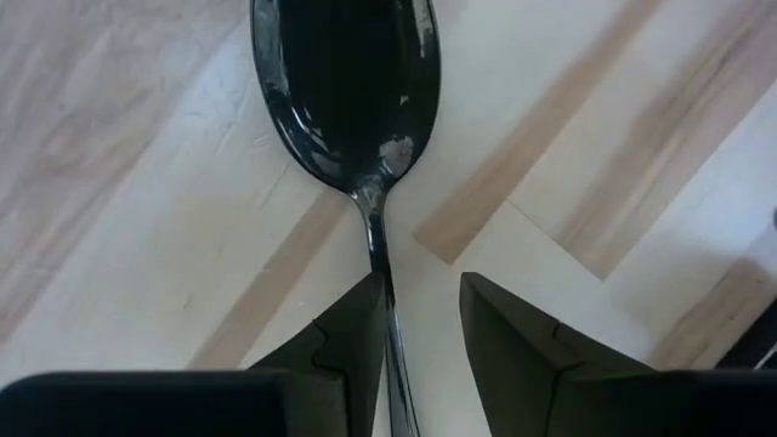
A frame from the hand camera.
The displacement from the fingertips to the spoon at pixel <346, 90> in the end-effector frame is 21mm left, 53mm up and 8mm forward.
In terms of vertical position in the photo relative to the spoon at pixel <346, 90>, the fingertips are further down.
